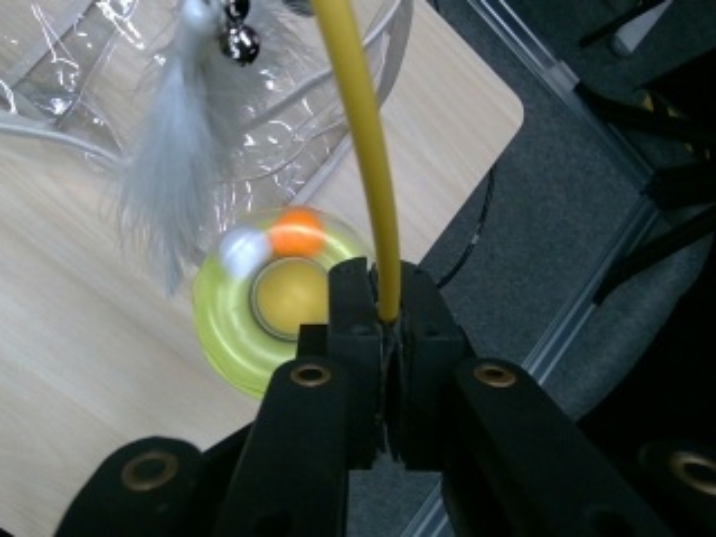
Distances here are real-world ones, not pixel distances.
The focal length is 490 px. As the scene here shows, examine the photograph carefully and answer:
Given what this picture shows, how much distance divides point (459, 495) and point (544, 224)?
129.4 centimetres

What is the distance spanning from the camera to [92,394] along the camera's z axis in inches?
15.29

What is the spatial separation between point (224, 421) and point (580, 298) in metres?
1.123

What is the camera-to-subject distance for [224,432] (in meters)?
0.421

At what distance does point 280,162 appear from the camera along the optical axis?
43.5 cm

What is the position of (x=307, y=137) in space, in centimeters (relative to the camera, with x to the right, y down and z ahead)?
(-4.7, -12.0, 44.4)

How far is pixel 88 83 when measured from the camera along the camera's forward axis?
0.389m

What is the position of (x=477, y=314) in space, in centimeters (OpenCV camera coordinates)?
(29.3, 11.3, 121.5)

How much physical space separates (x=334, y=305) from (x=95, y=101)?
15.55 inches

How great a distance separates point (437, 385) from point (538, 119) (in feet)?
4.366

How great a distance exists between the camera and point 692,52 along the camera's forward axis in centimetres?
141.5

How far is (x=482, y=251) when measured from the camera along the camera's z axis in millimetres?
1219

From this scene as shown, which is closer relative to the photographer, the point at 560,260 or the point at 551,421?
the point at 551,421

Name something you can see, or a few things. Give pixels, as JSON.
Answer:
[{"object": "yellow wand", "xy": [365, 144]}]

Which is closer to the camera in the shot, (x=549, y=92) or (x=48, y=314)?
(x=48, y=314)

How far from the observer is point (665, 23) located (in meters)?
1.386

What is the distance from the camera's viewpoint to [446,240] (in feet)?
3.899

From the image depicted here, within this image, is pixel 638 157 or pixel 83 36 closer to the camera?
pixel 83 36
